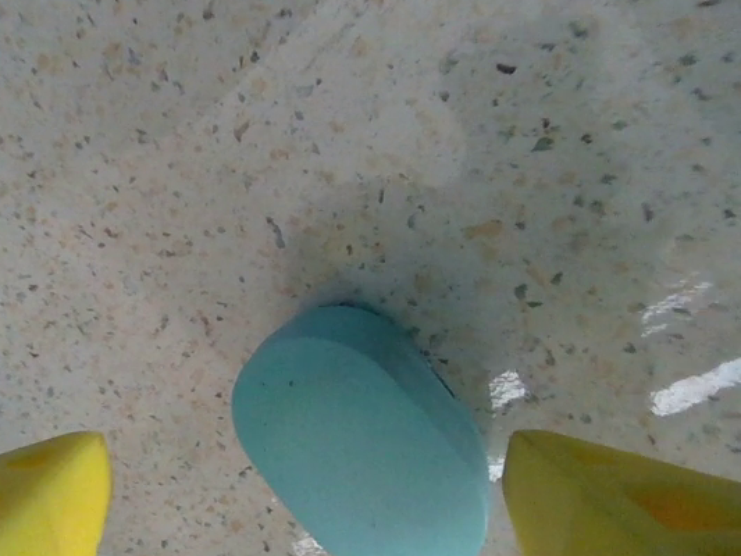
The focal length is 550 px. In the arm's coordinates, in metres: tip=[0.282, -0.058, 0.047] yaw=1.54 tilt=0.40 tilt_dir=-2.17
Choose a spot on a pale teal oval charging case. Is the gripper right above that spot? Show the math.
Pale teal oval charging case: at (349, 426)
Going straight down, the gripper lands at: (326, 424)
Gap right in the image: about 0.005 m
Gap up in the image: about 0.000 m
Image right, in the arm's axes = (cos(yaw), sin(yaw)) = (cos(1.54), sin(1.54)) = (0.031, 1.000)
Image up, in the arm's axes = (-sin(yaw), cos(yaw)) = (-1.000, 0.031)
Move = gap right * image right + gap up * image up = 0.005 * (0.031, 1.000) + 0.000 * (-1.000, 0.031) = (0.000, 0.005) m
New position = tip + move = (0.282, -0.058) + (0.000, 0.005) = (0.282, -0.053) m
Length of the move = sqrt(0.000^2 + 0.005^2) = 0.005 m
Lined up (within 0.02 m)? 0.005 < 0.02, so yes
